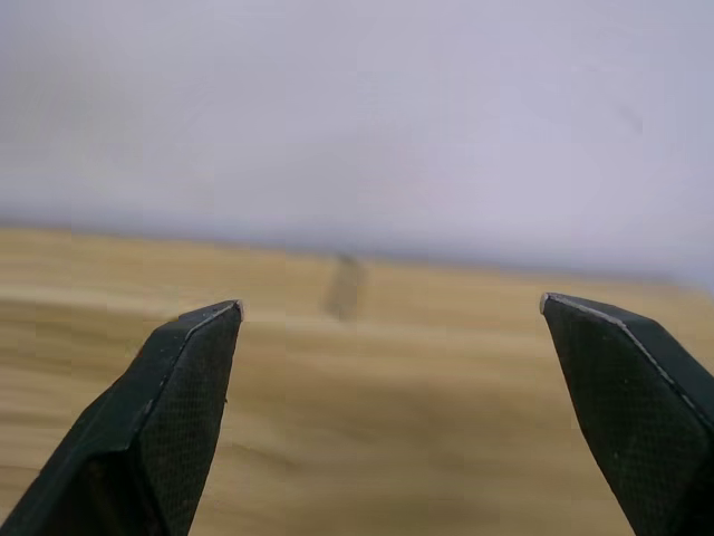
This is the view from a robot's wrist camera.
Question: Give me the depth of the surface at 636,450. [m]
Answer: Approximately 0.067 m.

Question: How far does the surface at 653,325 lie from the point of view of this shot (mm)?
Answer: Approximately 75 mm.

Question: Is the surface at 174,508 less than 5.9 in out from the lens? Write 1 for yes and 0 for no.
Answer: 1

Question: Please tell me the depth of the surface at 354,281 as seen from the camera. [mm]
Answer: Approximately 248 mm.

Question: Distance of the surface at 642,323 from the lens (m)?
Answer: Approximately 0.075 m.

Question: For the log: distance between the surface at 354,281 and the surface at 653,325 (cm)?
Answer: Approximately 18.1 cm.

